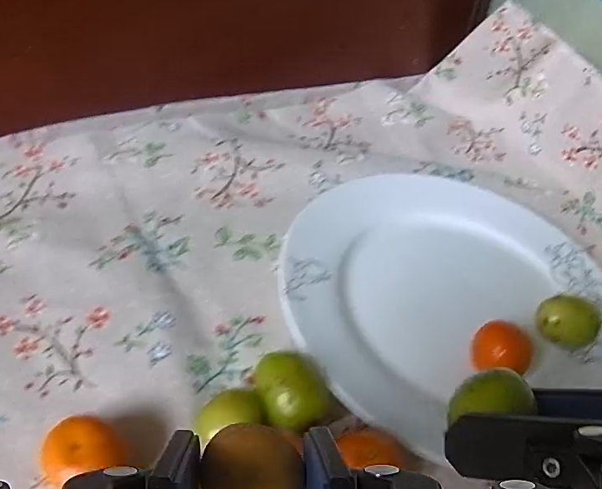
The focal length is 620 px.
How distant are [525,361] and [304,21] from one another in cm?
26.1

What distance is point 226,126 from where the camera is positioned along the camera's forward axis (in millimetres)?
397

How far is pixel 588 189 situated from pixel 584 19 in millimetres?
128

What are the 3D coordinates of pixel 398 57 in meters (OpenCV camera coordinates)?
(0.077, -0.145, 0.464)

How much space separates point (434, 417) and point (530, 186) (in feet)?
0.762

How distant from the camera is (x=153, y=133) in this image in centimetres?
37.2

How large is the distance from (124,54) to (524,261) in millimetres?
269

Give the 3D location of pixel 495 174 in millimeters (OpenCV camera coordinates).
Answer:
(139, -51, 430)

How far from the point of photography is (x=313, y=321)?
0.278 m

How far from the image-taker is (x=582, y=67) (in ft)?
1.353

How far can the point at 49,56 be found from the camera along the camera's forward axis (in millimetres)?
325

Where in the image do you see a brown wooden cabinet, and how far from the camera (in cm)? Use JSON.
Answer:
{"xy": [171, 20], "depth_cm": 35.2}

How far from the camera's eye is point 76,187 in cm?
33.5

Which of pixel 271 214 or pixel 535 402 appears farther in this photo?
pixel 271 214

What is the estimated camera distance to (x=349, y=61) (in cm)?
44.5

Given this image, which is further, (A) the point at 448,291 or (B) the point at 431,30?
(B) the point at 431,30

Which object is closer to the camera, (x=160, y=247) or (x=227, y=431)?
(x=227, y=431)

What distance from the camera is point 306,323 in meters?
0.276
